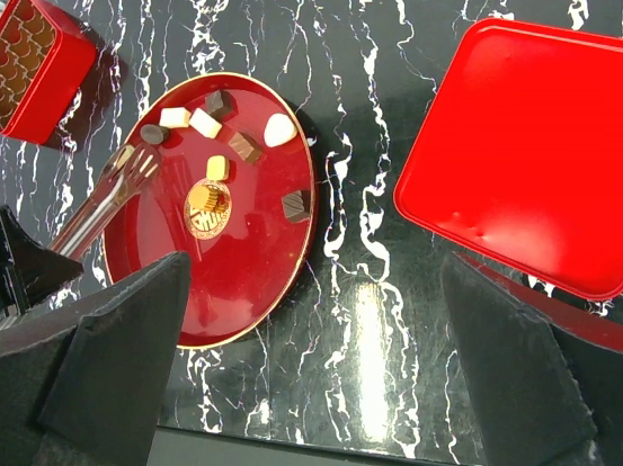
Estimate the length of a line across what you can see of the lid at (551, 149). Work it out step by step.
True size ≈ 18.8 cm
Edge pixels: (503, 261), (601, 36)
Size in the image = √((601 - 503)² + (261 - 36)²) = 245 px
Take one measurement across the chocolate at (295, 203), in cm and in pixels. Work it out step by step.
True size ≈ 2.9 cm
Edge pixels: (295, 191), (295, 222)
Size in the image = 222 - 191 = 31 px
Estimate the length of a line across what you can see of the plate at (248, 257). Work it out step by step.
True size ≈ 29.6 cm
Edge pixels: (180, 346), (246, 76)
Size in the image = √((246 - 180)² + (346 - 76)²) = 278 px
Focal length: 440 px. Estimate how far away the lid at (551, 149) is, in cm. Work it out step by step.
Distance = focal length · true size / size in the image = 440 · 18.8 / 245 = 33.8 cm
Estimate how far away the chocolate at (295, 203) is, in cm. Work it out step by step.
Distance = focal length · true size / size in the image = 440 · 2.9 / 31 = 41.2 cm
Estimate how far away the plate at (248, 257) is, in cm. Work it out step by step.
Distance = focal length · true size / size in the image = 440 · 29.6 / 278 = 46.8 cm
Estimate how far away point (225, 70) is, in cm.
52.5
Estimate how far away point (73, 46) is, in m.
0.628
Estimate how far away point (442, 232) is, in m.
0.367
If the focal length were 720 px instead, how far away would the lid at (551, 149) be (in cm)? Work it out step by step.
Distance = focal length · true size / size in the image = 720 · 18.8 / 245 = 55.2 cm
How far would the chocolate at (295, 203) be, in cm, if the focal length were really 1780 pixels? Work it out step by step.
Distance = focal length · true size / size in the image = 1780 · 2.9 / 31 = 166.5 cm
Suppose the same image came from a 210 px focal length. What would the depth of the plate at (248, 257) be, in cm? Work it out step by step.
Distance = focal length · true size / size in the image = 210 · 29.6 / 278 = 22.4 cm
